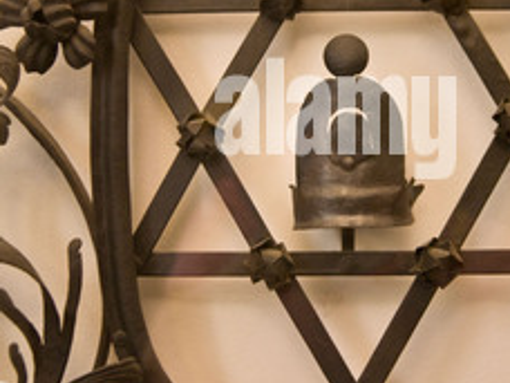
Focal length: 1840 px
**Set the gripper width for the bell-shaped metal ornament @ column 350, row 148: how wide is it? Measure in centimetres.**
7.1

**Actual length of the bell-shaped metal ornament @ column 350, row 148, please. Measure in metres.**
0.127

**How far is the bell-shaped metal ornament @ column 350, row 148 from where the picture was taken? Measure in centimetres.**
121.6

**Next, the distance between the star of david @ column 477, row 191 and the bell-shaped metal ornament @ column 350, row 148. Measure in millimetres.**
97

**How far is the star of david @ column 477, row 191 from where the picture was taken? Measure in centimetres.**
124.8

